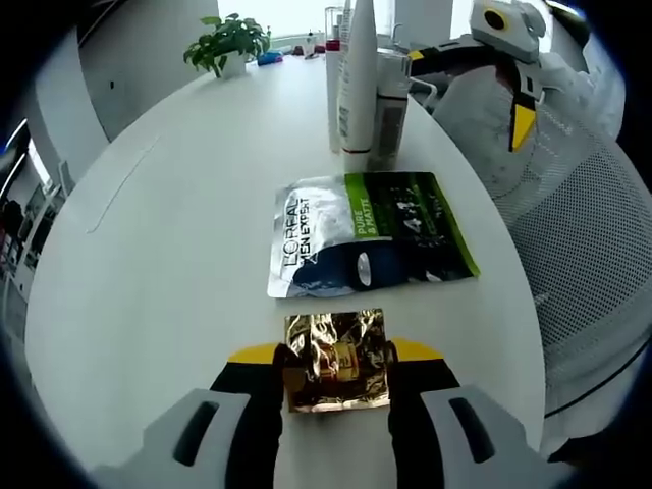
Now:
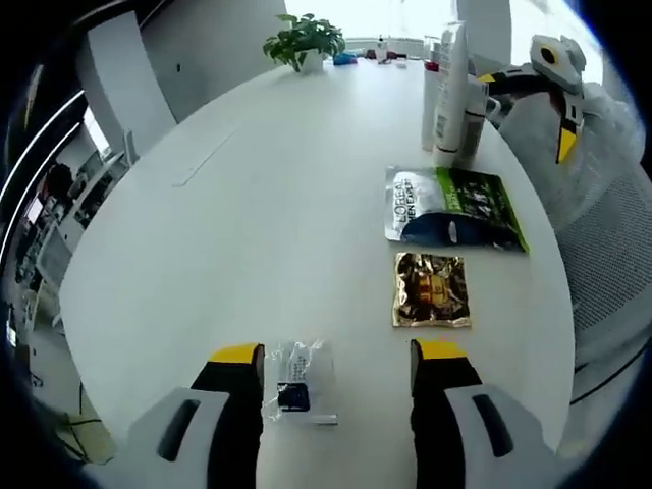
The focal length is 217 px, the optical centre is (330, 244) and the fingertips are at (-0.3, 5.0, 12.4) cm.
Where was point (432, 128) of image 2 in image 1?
[336, 125]
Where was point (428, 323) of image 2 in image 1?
[335, 406]
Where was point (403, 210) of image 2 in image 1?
[295, 246]
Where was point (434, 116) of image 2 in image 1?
[336, 109]
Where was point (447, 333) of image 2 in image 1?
[363, 414]
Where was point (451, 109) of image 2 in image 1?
[355, 96]
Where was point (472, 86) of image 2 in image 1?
[386, 62]
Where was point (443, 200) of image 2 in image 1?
[351, 222]
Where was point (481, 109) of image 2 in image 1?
[401, 91]
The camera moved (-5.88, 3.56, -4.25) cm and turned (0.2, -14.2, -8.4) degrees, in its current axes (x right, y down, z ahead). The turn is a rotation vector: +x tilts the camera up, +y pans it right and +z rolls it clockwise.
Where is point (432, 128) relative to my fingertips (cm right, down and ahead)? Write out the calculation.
In image 1: (336, 125)
Lens distortion: too large to triangulate
Depth by eye ≈ 22.8 cm
Right of the camera ≈ 13.2 cm
Down from the camera ≈ -15.0 cm
From the fingertips = (right, down, depth) - fingertips = (13.2, -15.0, 22.8) - (-0.3, 5.0, 12.4) = (13.5, -20.0, 10.4) cm
Between the fingers? no
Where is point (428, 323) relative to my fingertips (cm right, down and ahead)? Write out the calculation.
In image 1: (335, 406)
Lens distortion: too large to triangulate
Depth by eye ≈ 14.1 cm
Right of the camera ≈ 7.3 cm
Down from the camera ≈ 5.8 cm
From the fingertips = (right, down, depth) - fingertips = (7.3, 5.8, 14.1) - (-0.3, 5.0, 12.4) = (7.6, 0.8, 1.7) cm
Between the fingers? no
